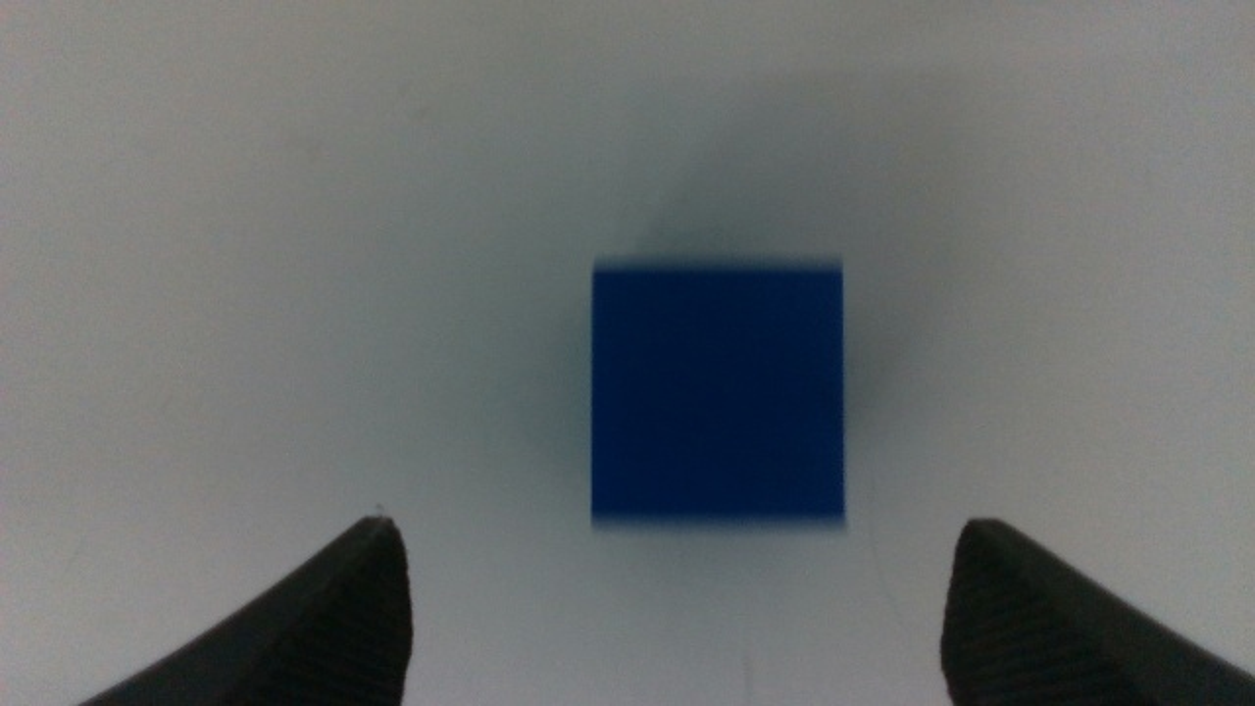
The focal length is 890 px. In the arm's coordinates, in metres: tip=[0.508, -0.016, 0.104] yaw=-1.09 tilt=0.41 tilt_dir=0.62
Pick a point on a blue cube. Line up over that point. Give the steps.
Blue cube: pixel (716, 395)
Where the gripper would land: (678, 529)
Offset right in the picture ~ 0.008 m
Offset up in the picture ~ 0.026 m
Picture right, in the arm's axes = (cos(yaw), sin(yaw)) = (cos(-1.09), sin(-1.09)) = (0.462, -0.887)
Picture up, in the arm's axes = (-sin(yaw), cos(yaw)) = (0.887, 0.462)
Move = offset right * picture right + offset up * picture up = 0.008 * (0.462, -0.887) + 0.026 * (0.887, 0.462) = (0.027, 0.005) m
Target = tip + move = (0.508, -0.016) + (0.027, 0.005) = (0.535, -0.011) m
Distance to move = sqrt(0.027**2 + 0.005**2) = 0.027 m
Lined up to begin with (within 0.02 m)? 0.027 >= 0.02, so no
